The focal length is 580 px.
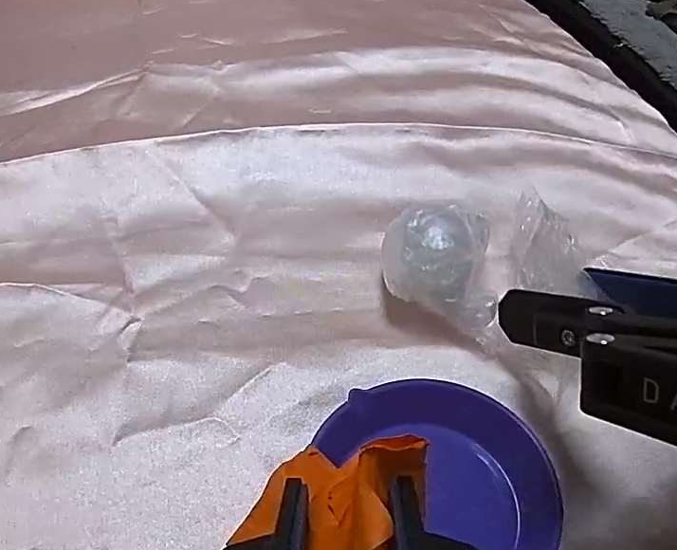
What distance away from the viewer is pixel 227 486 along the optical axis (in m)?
0.160

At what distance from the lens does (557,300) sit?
0.175m

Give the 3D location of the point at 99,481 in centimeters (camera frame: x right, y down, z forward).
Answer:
(-7.2, 5.9, 15.5)

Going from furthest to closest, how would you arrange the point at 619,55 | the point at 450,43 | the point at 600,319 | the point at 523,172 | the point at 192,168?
1. the point at 619,55
2. the point at 450,43
3. the point at 523,172
4. the point at 192,168
5. the point at 600,319

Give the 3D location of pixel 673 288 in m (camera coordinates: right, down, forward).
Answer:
(0.115, 0.002, 0.177)

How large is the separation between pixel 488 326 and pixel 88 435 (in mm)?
147

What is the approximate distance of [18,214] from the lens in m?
0.225

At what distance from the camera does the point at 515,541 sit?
0.513ft

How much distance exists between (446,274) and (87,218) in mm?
146

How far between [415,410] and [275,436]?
4.5 cm

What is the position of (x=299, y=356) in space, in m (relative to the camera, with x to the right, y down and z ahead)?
(-0.013, 0.027, 0.196)

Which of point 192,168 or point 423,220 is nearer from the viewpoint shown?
point 423,220

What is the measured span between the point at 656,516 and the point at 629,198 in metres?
0.184

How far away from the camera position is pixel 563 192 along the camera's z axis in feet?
0.929

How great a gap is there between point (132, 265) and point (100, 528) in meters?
0.103

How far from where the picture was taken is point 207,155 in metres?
0.264

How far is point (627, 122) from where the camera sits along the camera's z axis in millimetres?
356

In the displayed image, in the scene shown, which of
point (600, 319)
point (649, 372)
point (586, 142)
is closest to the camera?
point (649, 372)

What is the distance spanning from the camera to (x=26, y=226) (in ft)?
0.726

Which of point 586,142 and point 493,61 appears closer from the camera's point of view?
point 586,142

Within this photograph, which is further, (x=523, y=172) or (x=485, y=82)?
(x=485, y=82)

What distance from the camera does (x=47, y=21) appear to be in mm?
376

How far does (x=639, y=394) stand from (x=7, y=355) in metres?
0.193
